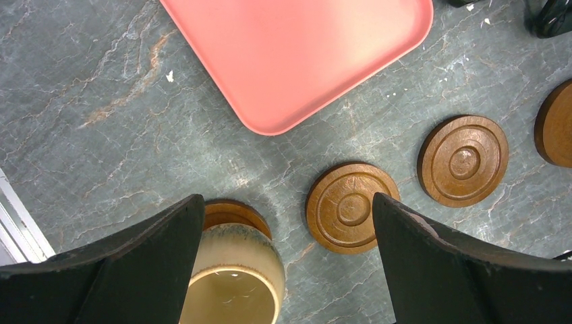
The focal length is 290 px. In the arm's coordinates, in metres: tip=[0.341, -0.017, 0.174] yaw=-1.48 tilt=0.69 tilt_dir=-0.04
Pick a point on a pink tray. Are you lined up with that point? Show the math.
Pink tray: pixel (287, 52)
Spot straight below the gripper: (271, 149)
Offset right in the picture: about 0.017 m
Offset up in the picture: about 0.097 m
Picture right, in the arm's axes = (cos(yaw), sin(yaw)) = (cos(-1.48), sin(-1.48)) = (0.091, -0.996)
Picture up, in the arm's axes = (-sin(yaw), cos(yaw)) = (0.996, 0.091)
Move = offset right * picture right + offset up * picture up = 0.017 * (0.091, -0.996) + 0.097 * (0.996, 0.091) = (0.098, -0.008) m
Goal = tip + move = (0.341, -0.017) + (0.098, -0.008) = (0.439, -0.025) m
Distance to move = sqrt(0.098^2 + (-0.008)^2) = 0.098 m
Lined up (within 0.02 m)? 0.098 >= 0.02, so no
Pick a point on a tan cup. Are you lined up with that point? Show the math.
Tan cup: pixel (235, 293)
Spot straight below the gripper: (271, 149)
Offset right in the picture: about -0.040 m
Offset up in the picture: about -0.132 m
Picture right, in the arm's axes = (cos(yaw), sin(yaw)) = (cos(-1.48), sin(-1.48)) = (0.091, -0.996)
Picture up, in the arm's axes = (-sin(yaw), cos(yaw)) = (0.996, 0.091)
Move = offset right * picture right + offset up * picture up = -0.040 * (0.091, -0.996) + (-0.132) * (0.996, 0.091) = (-0.135, 0.028) m
Goal = tip + move = (0.341, -0.017) + (-0.135, 0.028) = (0.206, 0.011) m
Distance to move = sqrt((-0.135)^2 + 0.028^2) = 0.138 m
Lined up (within 0.02 m)? 0.138 >= 0.02, so no
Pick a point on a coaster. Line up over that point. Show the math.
Coaster: pixel (338, 204)
Spot straight below the gripper: (271, 149)
Offset right in the picture: about 0.074 m
Offset up in the picture: about -0.063 m
Picture right, in the arm's axes = (cos(yaw), sin(yaw)) = (cos(-1.48), sin(-1.48)) = (0.091, -0.996)
Picture up, in the arm's axes = (-sin(yaw), cos(yaw)) = (0.996, 0.091)
Move = offset right * picture right + offset up * picture up = 0.074 * (0.091, -0.996) + (-0.063) * (0.996, 0.091) = (-0.056, -0.079) m
Goal = tip + move = (0.341, -0.017) + (-0.056, -0.079) = (0.285, -0.096) m
Distance to move = sqrt((-0.056)^2 + (-0.079)^2) = 0.097 m
Lined up already (within 0.02 m)? 0.097 >= 0.02, so no
